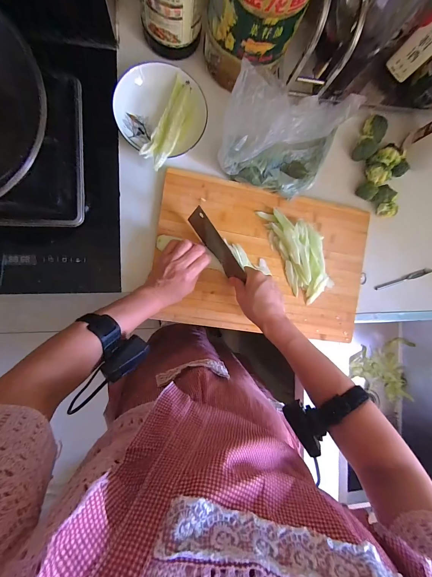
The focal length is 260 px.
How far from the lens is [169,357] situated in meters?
0.505

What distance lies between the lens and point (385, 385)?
0.865 metres

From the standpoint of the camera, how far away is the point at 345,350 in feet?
2.686

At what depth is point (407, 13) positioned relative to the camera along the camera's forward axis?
386 millimetres

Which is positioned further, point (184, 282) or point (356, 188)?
point (356, 188)

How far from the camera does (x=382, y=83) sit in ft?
1.880

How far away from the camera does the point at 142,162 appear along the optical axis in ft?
1.698

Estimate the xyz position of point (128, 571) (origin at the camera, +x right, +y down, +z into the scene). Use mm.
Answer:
(-47, 151, 137)

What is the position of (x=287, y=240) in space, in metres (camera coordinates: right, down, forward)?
(0.145, -0.098, 0.522)

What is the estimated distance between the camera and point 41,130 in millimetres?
369

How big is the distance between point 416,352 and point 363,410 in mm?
658

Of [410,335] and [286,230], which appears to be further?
[410,335]

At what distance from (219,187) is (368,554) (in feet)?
1.747

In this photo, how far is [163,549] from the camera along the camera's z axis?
14.7 centimetres

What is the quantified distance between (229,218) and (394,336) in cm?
70.9

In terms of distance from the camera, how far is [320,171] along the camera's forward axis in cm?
54.5

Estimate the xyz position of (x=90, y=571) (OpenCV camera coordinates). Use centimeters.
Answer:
(-6.5, 14.7, 13.3)

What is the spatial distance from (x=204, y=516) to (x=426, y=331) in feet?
2.911

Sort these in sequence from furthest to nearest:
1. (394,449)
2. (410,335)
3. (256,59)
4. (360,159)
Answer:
(410,335) > (360,159) > (256,59) > (394,449)

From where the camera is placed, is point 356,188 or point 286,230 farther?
point 356,188

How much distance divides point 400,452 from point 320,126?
0.558m

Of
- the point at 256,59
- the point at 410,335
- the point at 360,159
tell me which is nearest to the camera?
the point at 256,59

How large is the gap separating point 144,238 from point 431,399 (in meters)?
0.940
